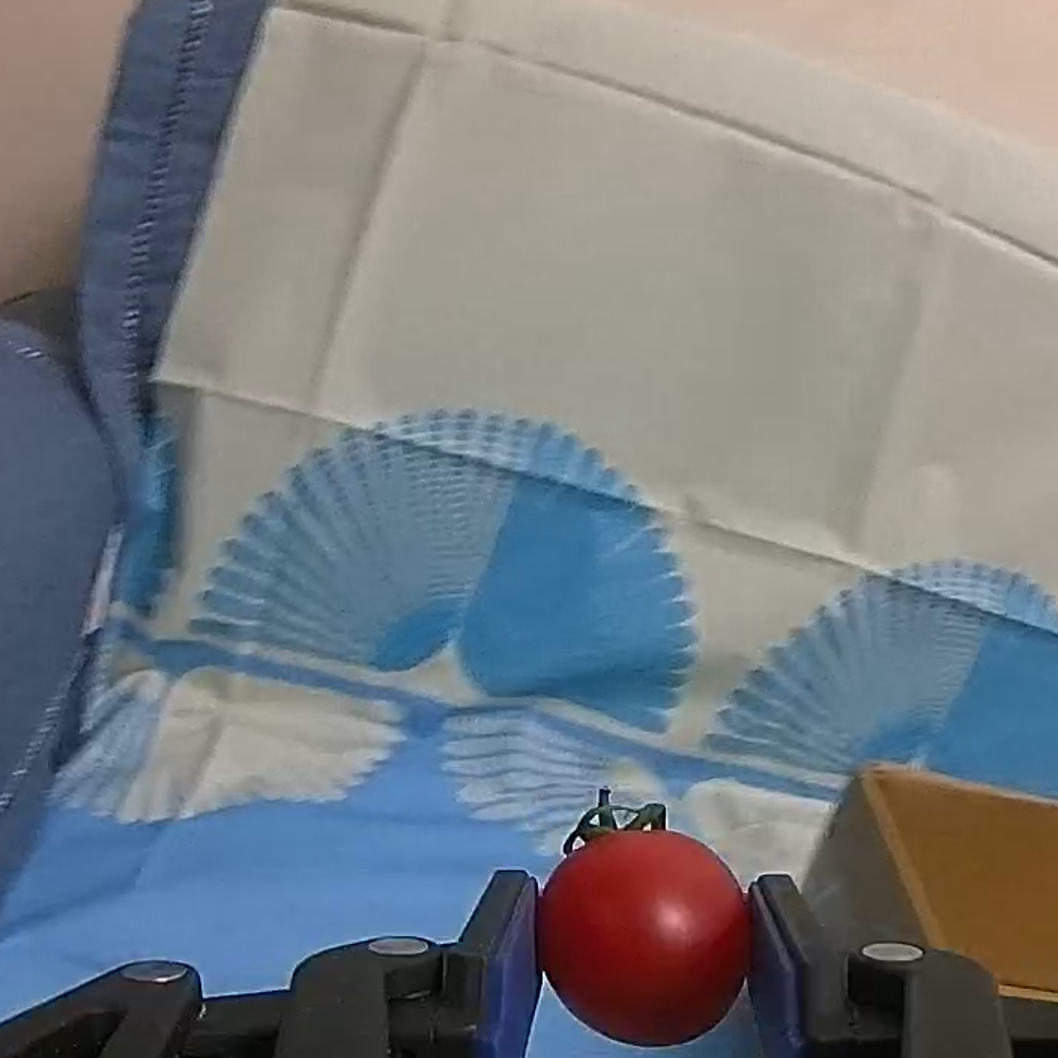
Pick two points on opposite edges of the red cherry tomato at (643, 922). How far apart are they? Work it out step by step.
Physical size ~ 2.8 cm
Edges: (643, 831), (643, 1045)
Size in the image = 1045 - 831 = 214 px
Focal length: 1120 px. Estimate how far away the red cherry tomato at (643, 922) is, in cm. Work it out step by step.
Depth = focal length * physical size / size in the image = 1120 * 2.8 / 214 = 14.7 cm
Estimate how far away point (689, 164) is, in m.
0.58
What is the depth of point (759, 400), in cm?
61.7
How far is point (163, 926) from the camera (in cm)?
41.5
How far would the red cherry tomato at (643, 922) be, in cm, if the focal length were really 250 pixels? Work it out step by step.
Depth = focal length * physical size / size in the image = 250 * 2.8 / 214 = 3.3 cm
